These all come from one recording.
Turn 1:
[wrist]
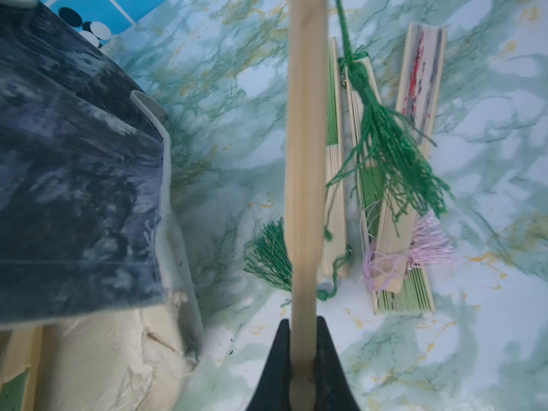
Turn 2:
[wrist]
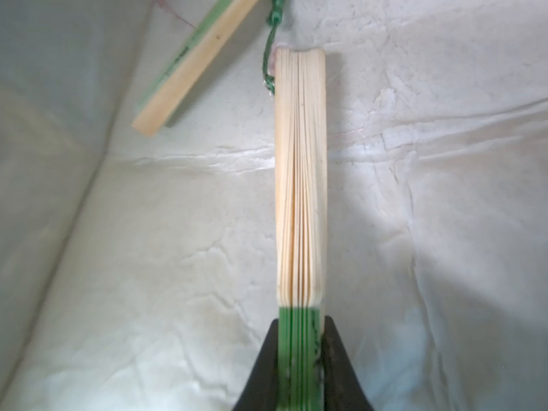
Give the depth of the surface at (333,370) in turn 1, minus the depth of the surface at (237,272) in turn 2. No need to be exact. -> -5 centimeters.
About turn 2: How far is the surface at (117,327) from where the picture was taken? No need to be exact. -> Approx. 12 centimeters.
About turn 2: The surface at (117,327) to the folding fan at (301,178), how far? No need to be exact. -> Approx. 11 centimeters.
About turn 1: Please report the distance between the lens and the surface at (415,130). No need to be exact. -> Approx. 18 centimeters.
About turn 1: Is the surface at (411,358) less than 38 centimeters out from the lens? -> Yes.
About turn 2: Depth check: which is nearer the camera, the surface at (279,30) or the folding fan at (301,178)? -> The folding fan at (301,178).
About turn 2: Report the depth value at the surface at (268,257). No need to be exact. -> Approx. 11 centimeters.
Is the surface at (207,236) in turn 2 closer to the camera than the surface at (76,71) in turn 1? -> Yes.
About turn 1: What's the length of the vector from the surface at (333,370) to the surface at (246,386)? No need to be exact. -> Approx. 16 centimeters.
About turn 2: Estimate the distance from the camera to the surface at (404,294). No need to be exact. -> Approx. 10 centimeters.
